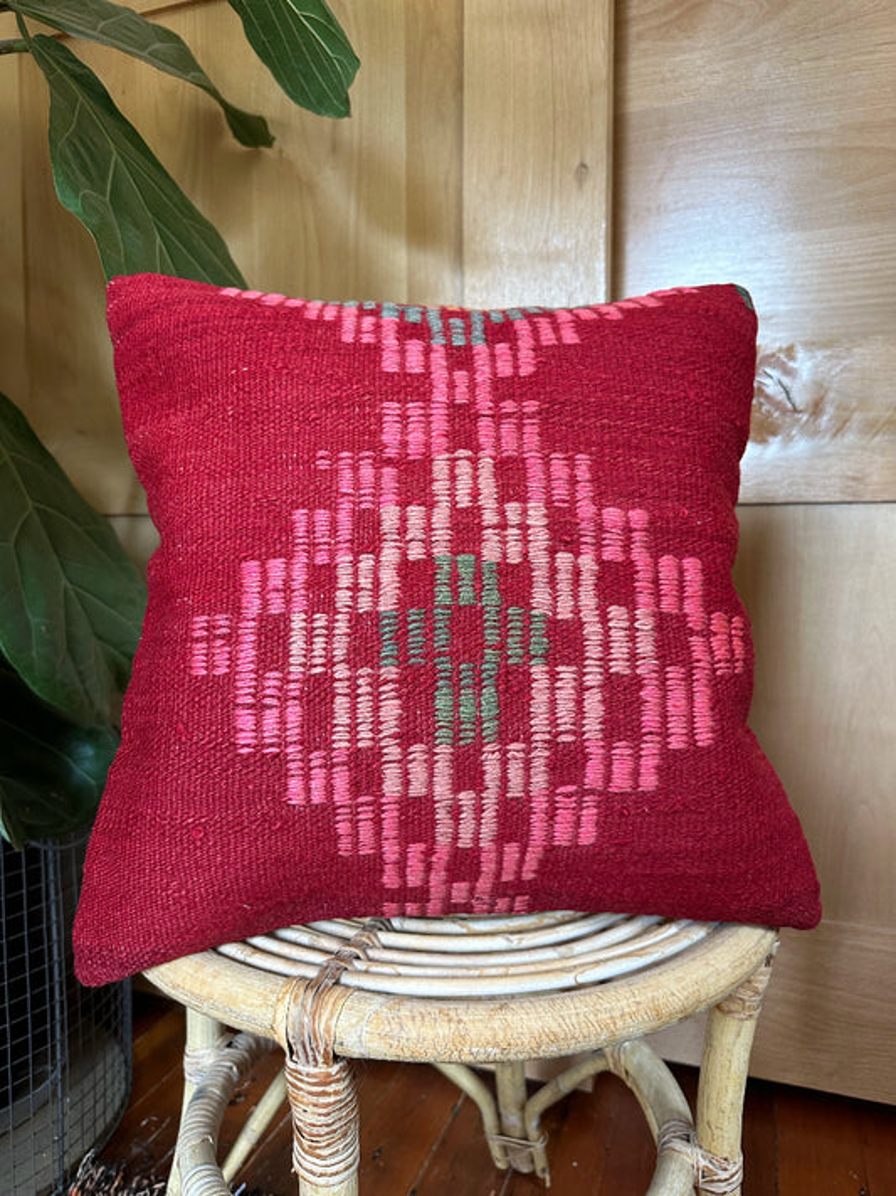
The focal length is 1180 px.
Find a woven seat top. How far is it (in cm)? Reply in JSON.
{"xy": [476, 952], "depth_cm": 67.2}
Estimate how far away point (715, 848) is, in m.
0.66
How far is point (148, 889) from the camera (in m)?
0.63
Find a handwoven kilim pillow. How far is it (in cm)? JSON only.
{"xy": [434, 619], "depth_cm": 64.3}
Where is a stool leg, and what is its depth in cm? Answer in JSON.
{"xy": [513, 1111], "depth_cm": 100.1}
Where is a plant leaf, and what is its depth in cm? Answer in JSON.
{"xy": [121, 182], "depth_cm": 89.0}
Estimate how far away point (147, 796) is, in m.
0.65
